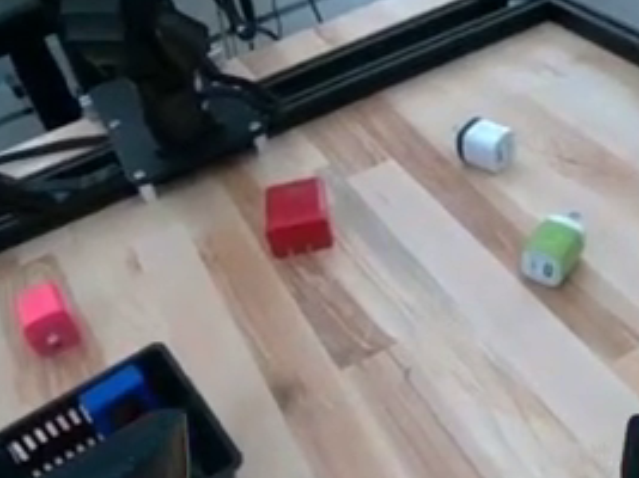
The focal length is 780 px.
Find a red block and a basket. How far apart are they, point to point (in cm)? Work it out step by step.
Red block: pixel (300, 233), depth ≈ 56.1 cm
Basket: pixel (51, 438), depth ≈ 43.5 cm
Difference in the image plane ≈ 18.6 cm
Depth difference = 56.1 - 43.5 = 12.6 cm
Distance = √(difference in the image plane² + depth difference²) = √(18.6² + 12.6²) = 22.5 cm
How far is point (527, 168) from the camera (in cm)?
59.0
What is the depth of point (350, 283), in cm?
53.7
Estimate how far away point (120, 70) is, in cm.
62.2
